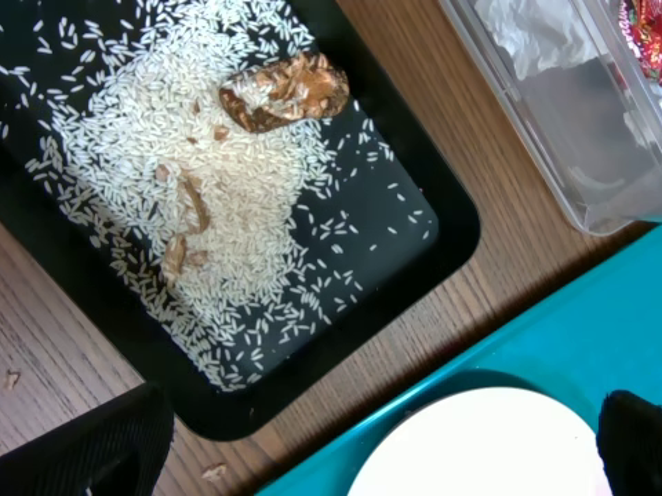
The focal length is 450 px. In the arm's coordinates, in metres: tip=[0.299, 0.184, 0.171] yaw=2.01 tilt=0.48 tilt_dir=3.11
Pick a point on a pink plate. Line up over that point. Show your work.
Pink plate: at (483, 441)
Where the gripper would land: (318, 296)
Error right in the image: about 0.104 m
Error up in the image: about -0.094 m
Image right, in the arm's axes = (cos(yaw), sin(yaw)) = (cos(2.01), sin(2.01)) = (-0.425, 0.905)
Image up, in the arm's axes = (-sin(yaw), cos(yaw)) = (-0.905, -0.425)
Move = error right * image right + error up * image up = 0.104 * (-0.425, 0.905) + (-0.094) * (-0.905, -0.425) = (0.041, 0.134) m
Target = tip + move = (0.299, 0.184) + (0.041, 0.134) = (0.340, 0.318) m
Length of the move = sqrt(0.041^2 + 0.134^2) = 0.140 m
Already lined up (within 0.02 m)? 0.140 >= 0.02, so no
